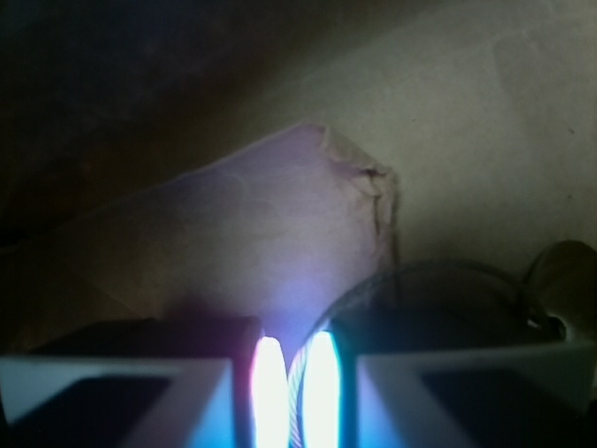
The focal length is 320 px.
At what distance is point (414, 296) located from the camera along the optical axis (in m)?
0.07

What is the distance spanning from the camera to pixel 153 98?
0.226 feet

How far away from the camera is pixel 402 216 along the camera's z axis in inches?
2.59

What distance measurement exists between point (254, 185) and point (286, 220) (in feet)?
0.04

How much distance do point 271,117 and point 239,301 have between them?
0.04 m

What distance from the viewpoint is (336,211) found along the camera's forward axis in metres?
0.07

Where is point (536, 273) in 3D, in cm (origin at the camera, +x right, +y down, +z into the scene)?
(4.6, 1.0, 6.0)

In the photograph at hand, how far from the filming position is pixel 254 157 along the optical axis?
0.234 ft

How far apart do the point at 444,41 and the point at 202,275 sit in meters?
0.07

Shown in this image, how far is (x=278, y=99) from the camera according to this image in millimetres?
70

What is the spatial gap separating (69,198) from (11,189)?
14 millimetres

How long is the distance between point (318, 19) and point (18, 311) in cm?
10.3

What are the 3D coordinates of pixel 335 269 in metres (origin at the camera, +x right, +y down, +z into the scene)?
(0.008, 0.010, 0.068)

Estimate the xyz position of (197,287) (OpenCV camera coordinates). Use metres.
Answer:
(-0.024, 0.015, 0.074)

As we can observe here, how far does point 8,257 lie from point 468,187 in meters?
0.11

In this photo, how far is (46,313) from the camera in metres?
0.08

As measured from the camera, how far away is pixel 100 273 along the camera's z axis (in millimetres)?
78

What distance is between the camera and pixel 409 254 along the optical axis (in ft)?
0.21
